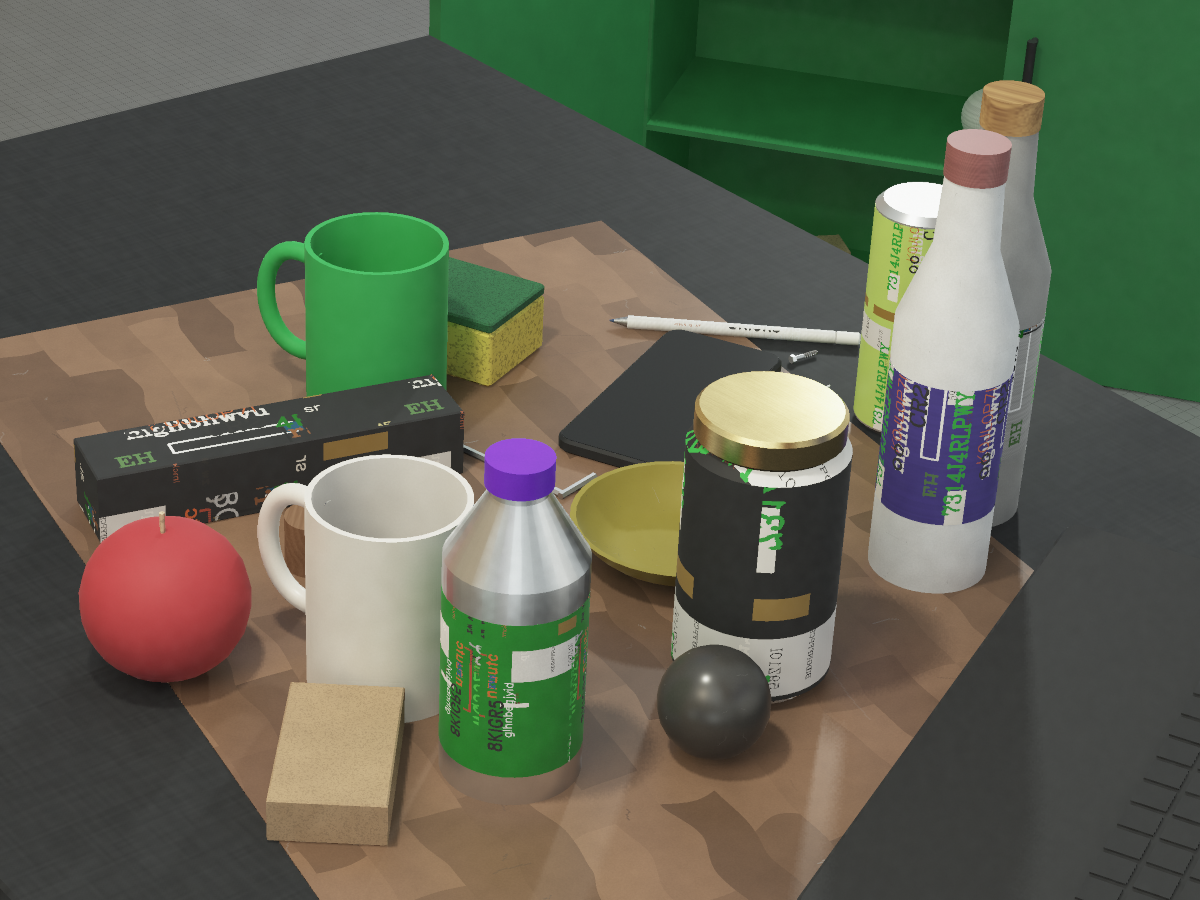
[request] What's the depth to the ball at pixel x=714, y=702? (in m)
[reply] 1.17
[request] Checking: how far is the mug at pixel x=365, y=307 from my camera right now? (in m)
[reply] 1.39
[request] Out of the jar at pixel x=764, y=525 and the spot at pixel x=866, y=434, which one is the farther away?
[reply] spot at pixel x=866, y=434
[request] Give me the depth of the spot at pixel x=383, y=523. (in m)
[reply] 1.24
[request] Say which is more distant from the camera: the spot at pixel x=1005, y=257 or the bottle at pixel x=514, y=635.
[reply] spot at pixel x=1005, y=257
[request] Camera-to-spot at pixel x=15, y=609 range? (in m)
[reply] 1.28
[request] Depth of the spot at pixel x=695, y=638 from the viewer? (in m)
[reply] 1.23
